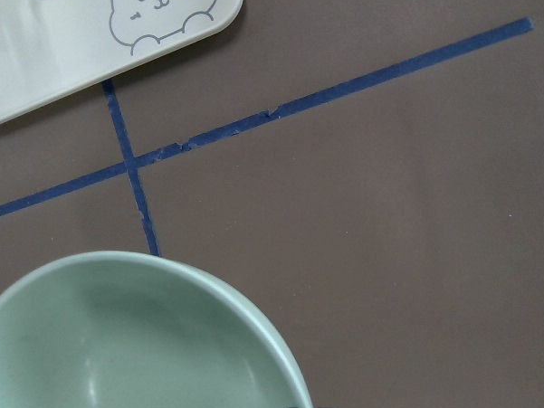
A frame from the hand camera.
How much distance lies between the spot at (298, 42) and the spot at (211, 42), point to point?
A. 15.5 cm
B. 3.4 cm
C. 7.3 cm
C
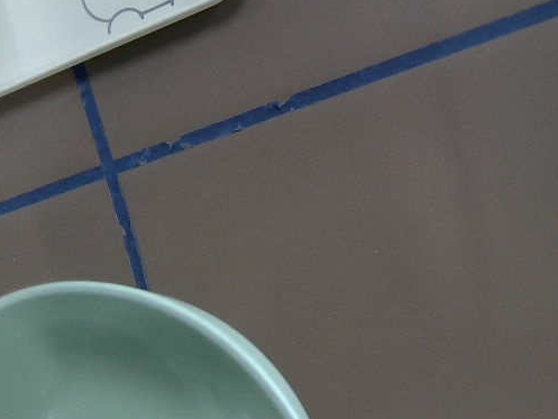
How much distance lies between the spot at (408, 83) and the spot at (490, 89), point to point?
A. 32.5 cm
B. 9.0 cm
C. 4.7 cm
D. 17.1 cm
C
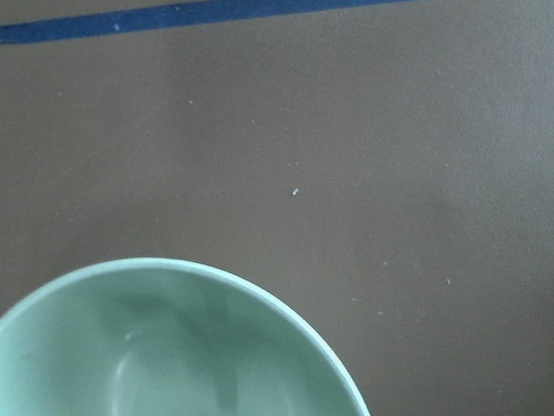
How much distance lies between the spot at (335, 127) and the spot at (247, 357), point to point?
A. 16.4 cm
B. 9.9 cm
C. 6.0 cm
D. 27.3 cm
B
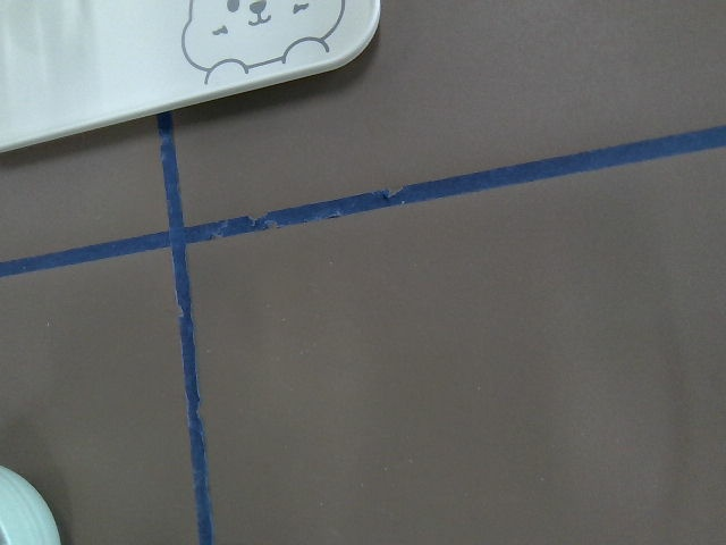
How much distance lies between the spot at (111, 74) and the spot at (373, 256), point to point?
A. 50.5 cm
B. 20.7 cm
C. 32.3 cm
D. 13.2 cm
B
